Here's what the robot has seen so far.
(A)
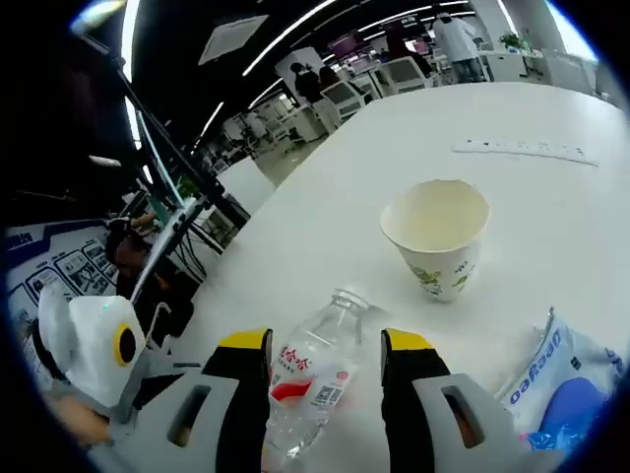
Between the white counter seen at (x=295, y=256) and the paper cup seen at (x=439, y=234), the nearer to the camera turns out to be the paper cup.
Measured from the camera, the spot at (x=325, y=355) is 126 millimeters away.
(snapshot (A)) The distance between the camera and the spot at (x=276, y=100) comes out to 4523 millimeters.
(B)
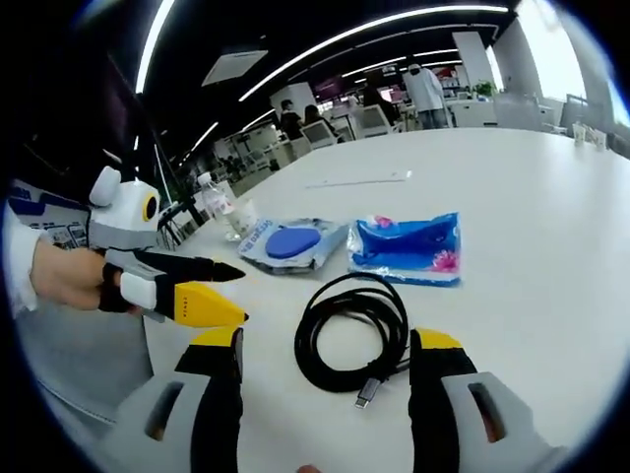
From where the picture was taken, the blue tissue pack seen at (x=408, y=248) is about 225 millimeters away.
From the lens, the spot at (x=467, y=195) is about 283 millimeters away.
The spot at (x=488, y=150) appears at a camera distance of 399 millimeters.
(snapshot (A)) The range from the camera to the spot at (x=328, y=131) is 3785 millimeters.
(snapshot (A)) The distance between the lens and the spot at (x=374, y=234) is 250 millimeters.
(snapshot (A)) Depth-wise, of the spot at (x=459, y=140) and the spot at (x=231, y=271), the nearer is the spot at (x=459, y=140).
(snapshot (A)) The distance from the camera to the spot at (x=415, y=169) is 293 millimeters.
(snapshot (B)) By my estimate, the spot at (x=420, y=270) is 204 millimeters from the camera.
